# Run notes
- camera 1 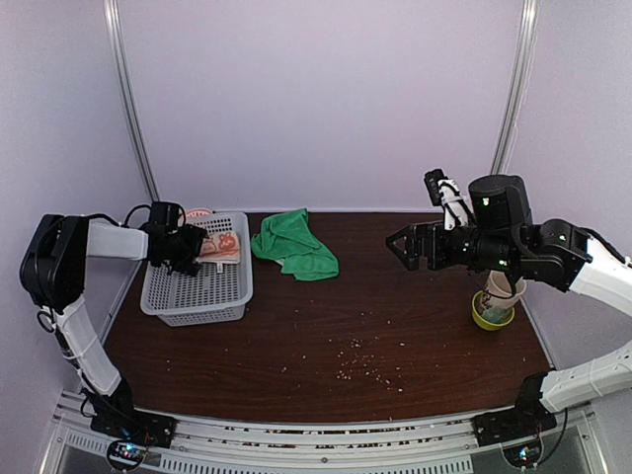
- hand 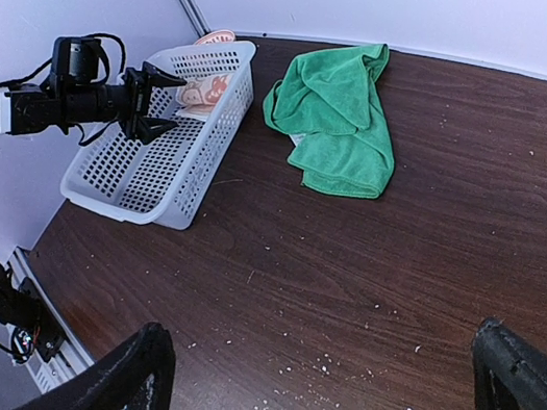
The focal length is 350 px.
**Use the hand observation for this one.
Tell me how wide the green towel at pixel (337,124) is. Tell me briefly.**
Roughly 183 mm.

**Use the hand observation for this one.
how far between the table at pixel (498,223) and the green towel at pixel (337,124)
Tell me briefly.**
approx 262 mm

